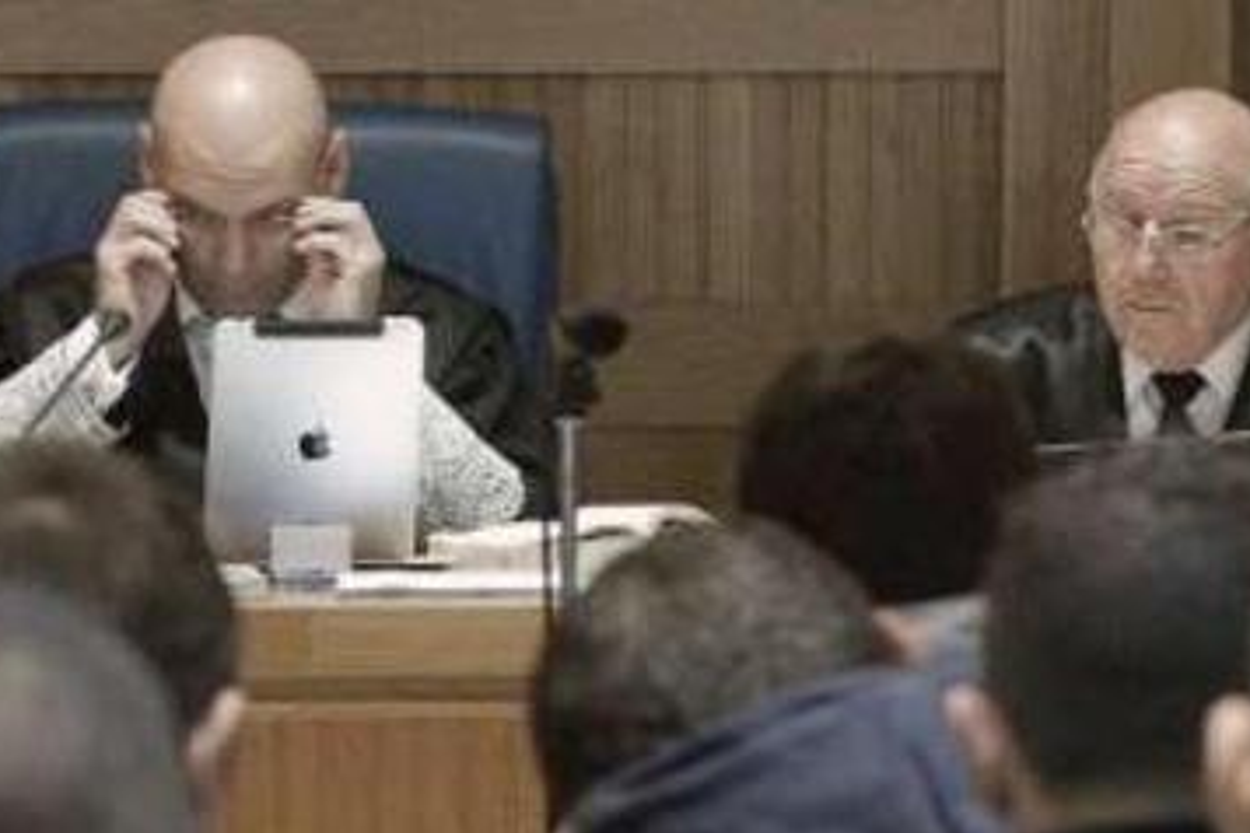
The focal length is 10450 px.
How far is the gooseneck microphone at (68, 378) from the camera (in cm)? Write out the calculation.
Edge pixels: (116, 313), (35, 435)
Actual span parallel to the image plane ≈ 15.6 cm
Span in the image = √((116 − 35)² + (435 − 313)²) = 146 px
Distance from the camera = focal length × actual span / span in the image = 10450 × 15.6 / 146 = 1116.6 cm
